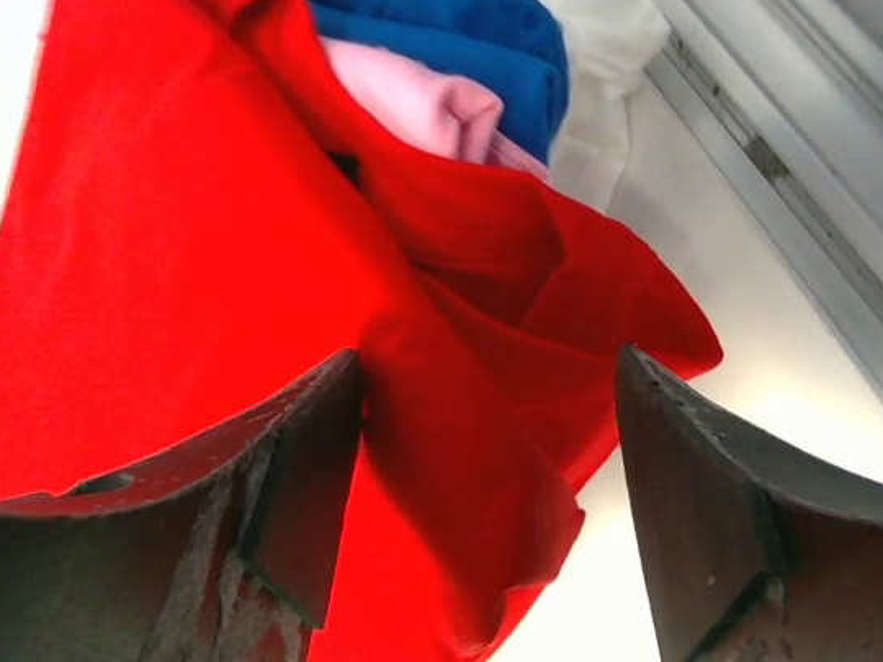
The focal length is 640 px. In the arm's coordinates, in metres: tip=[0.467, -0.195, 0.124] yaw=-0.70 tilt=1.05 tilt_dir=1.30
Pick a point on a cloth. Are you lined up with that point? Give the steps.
Cloth: pixel (185, 254)
Where the gripper would land if lowered straight down: (490, 361)
Gap right in the picture ≈ -0.088 m
Gap up in the picture ≈ 0.027 m
Picture right, in the arm's axes = (cos(yaw), sin(yaw)) = (cos(-0.70), sin(-0.70)) = (0.765, -0.644)
Picture up, in the arm's axes = (-sin(yaw), cos(yaw)) = (0.644, 0.765)
Move = gap right × picture right + gap up × picture up = -0.088 × (0.765, -0.644) + 0.027 × (0.644, 0.765) = (-0.050, 0.077) m
Goal = tip + move = (0.467, -0.195) + (-0.050, 0.077) = (0.417, -0.118) m
Length of the move = √((-0.050)² + 0.077²) = 0.092 m
Lined up (within 0.02 m)? 0.092 ≥ 0.02, so no
